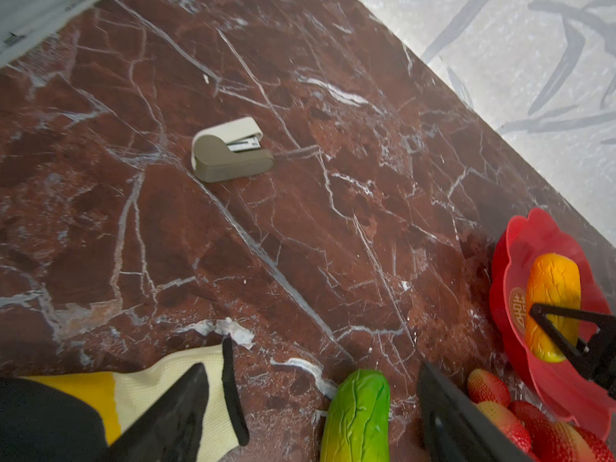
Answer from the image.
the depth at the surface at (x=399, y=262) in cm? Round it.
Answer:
29 cm.
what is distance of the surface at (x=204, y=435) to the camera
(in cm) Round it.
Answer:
16 cm.
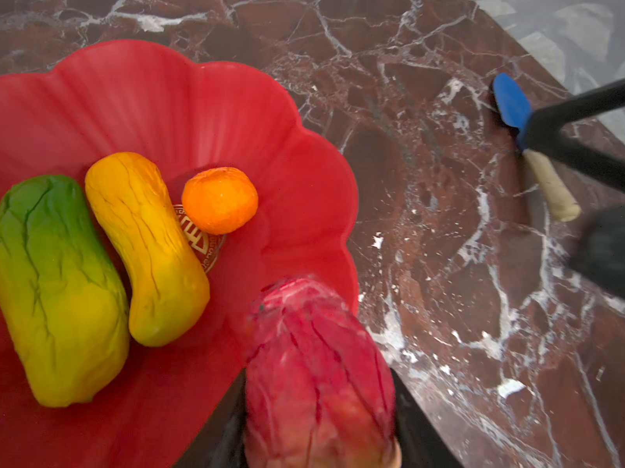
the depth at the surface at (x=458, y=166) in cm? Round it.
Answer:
28 cm.
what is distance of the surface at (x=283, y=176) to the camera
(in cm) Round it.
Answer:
21 cm.
